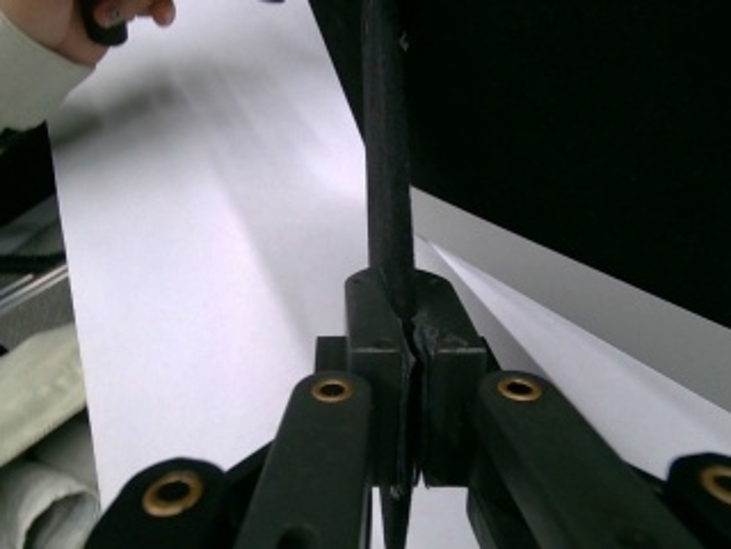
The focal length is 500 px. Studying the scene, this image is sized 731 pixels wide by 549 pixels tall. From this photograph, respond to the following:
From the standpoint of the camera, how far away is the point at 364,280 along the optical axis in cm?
10.3

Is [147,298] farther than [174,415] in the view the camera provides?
Yes

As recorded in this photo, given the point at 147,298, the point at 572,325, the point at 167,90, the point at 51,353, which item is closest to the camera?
the point at 572,325

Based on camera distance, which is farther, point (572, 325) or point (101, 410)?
point (101, 410)

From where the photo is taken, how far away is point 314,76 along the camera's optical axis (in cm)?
32.0

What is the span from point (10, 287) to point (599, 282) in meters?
1.589

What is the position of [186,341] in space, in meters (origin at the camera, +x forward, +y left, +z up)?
(0.231, 0.084, -0.032)

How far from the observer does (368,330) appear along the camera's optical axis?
8.2 cm

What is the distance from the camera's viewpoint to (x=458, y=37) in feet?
0.319

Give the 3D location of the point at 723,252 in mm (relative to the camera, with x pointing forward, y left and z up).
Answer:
(79, -56, 3)

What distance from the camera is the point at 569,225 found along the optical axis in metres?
0.108

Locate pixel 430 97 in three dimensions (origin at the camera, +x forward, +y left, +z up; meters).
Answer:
(0.127, -0.017, 0.045)

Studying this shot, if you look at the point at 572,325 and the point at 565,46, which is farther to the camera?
the point at 572,325

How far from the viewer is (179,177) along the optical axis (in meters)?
0.300

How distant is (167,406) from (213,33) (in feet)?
1.007

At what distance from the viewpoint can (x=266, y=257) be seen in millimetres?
245

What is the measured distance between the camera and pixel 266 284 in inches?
9.28

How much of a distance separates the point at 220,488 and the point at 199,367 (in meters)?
0.176

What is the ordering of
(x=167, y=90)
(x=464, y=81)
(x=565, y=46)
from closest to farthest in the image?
(x=565, y=46) < (x=464, y=81) < (x=167, y=90)

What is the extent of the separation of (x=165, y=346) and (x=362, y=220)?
11.1 cm

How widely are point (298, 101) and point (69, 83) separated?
5.81 inches

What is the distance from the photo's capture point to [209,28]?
1.302ft

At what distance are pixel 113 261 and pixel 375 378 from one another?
0.806 feet
